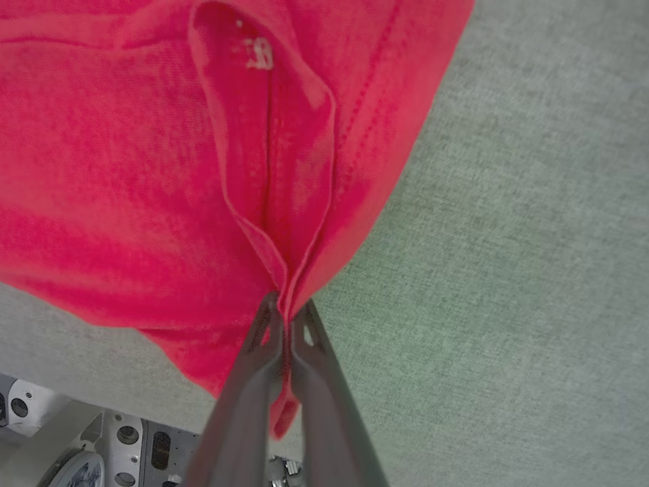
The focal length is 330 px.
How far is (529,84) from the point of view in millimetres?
94

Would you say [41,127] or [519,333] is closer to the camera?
[41,127]

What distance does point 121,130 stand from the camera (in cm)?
8.5

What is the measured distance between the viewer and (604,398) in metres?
0.13

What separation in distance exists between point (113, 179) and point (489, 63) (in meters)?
0.11

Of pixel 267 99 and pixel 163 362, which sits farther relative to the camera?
pixel 163 362

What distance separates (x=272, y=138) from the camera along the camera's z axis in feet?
0.28

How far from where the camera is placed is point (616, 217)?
106 millimetres

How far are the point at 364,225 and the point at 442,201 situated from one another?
2.7cm

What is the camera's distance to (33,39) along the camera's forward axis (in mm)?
76

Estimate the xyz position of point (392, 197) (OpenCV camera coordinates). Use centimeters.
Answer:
(2.0, -1.3, 10.1)

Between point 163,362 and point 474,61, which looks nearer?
point 474,61

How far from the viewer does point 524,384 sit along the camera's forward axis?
125 mm

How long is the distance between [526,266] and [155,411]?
0.485 feet

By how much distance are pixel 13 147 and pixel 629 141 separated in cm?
17.5

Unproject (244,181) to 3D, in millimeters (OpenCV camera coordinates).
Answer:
(-21, -16, 87)

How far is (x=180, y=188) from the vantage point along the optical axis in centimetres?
9.0

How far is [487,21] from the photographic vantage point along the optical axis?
8.9 cm

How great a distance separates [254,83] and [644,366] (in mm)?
157

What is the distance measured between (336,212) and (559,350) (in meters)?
0.09

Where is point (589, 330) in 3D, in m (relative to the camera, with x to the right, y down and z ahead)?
(0.086, 0.028, 0.118)
